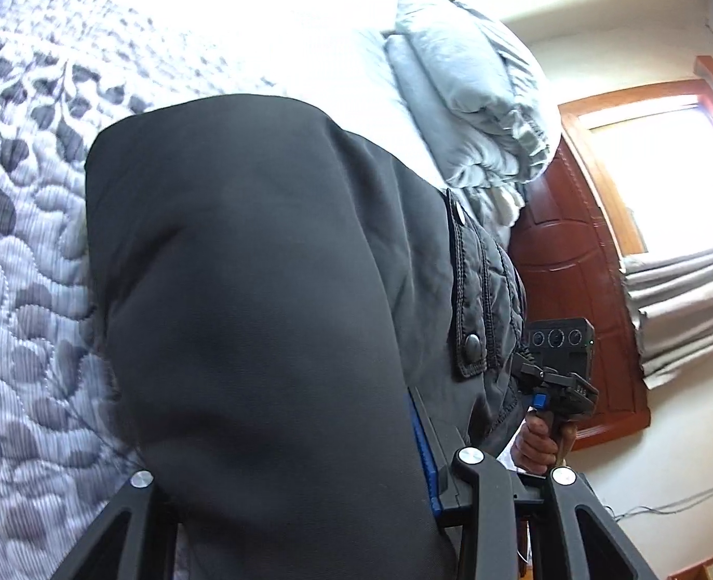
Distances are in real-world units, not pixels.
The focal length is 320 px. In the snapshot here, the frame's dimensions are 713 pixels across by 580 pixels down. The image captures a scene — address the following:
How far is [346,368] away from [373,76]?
0.870 metres

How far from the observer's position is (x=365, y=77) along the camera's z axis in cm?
65.1

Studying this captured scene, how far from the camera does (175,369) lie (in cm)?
7.1

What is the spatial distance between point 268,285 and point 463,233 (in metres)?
0.152

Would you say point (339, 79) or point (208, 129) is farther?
point (339, 79)

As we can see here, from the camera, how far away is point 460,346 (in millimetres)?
173

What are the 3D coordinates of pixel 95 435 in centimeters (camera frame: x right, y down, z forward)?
(-11.2, 6.0, 9.1)

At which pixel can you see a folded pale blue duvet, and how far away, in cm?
(472,96), 73.8 cm

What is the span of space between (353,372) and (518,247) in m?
1.488

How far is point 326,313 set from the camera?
0.084 meters

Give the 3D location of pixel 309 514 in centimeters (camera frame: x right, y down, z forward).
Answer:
(-1.1, 5.1, 6.0)

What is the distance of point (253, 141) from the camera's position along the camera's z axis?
100mm

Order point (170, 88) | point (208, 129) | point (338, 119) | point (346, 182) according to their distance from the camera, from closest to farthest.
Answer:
point (208, 129)
point (346, 182)
point (170, 88)
point (338, 119)

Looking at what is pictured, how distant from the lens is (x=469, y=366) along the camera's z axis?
17.7 cm

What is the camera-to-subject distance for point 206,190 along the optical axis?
0.285 feet

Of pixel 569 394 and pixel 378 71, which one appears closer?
pixel 569 394

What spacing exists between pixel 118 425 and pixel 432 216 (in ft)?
0.621

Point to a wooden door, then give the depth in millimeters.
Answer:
(576, 293), 1201 millimeters

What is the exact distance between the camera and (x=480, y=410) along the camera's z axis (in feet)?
0.600

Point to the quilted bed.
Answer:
[5,284]
